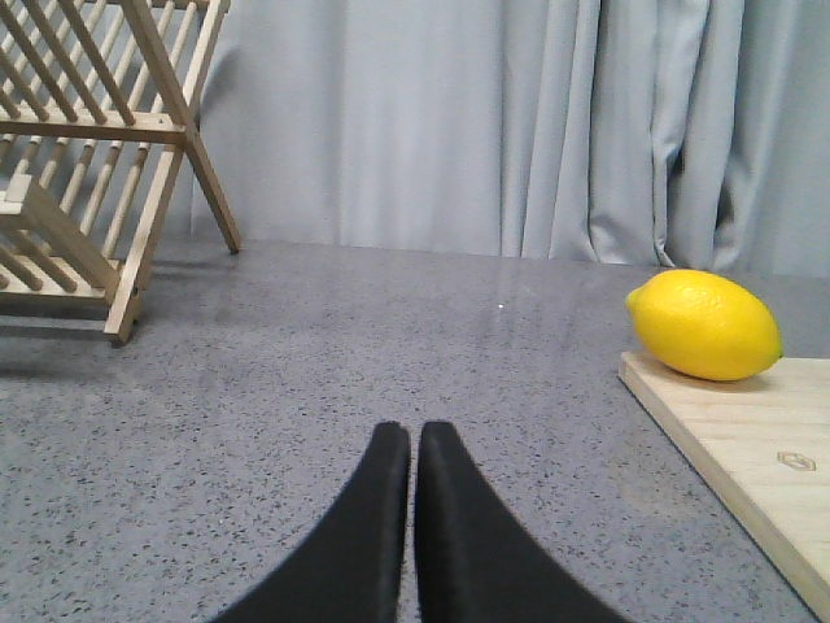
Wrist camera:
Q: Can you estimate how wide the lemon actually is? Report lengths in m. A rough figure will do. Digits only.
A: 0.06
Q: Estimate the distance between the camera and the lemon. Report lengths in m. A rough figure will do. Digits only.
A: 0.38
